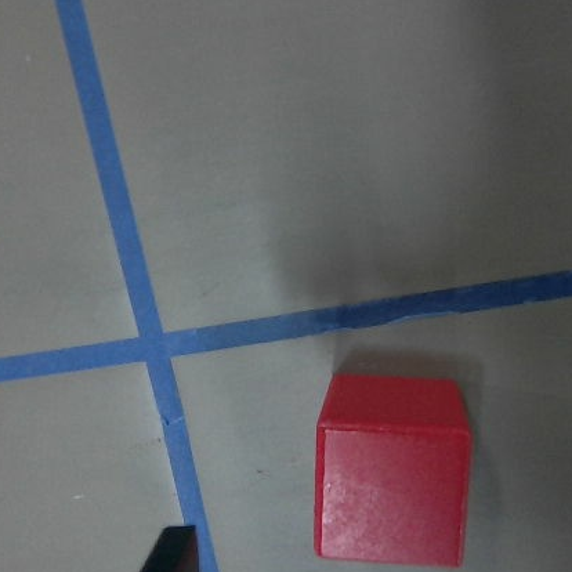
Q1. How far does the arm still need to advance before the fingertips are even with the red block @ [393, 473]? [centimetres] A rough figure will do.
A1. 4 cm.

